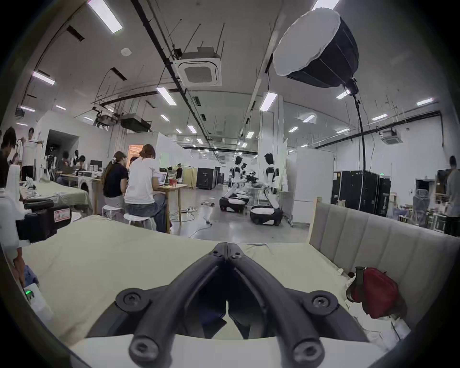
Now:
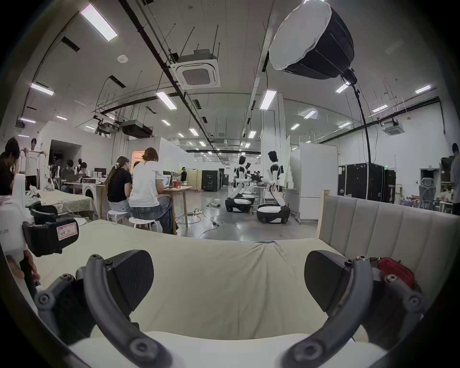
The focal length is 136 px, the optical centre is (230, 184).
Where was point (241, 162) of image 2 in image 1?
[237, 163]
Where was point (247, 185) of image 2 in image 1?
[242, 185]
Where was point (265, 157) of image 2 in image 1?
[261, 159]
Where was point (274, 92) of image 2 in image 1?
[275, 94]
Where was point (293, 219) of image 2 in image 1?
[286, 222]
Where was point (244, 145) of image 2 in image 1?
[241, 144]
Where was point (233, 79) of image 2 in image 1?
[235, 78]
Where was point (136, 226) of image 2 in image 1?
[130, 222]
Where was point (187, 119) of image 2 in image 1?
[186, 115]
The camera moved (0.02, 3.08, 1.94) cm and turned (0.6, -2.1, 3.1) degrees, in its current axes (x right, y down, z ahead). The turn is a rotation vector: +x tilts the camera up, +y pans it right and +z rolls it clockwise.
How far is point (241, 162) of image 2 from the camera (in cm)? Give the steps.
Match in image 1: (237, 163)
Lens distortion: small
Without the rotation = (237, 163) rotated by (-0.6, 2.1, -3.1) degrees = (241, 164)
Parallax in y = 164 - 162 = 2 px, too small to triangulate
Depth ≈ 369.7 cm
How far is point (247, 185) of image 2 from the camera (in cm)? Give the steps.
Match in image 1: (242, 185)
Lens distortion: small
Without the rotation = (242, 185) rotated by (-0.6, 2.1, -3.1) degrees = (247, 186)
Parallax in y = 186 - 185 = 1 px, too small to triangulate
Depth ≈ 385.3 cm
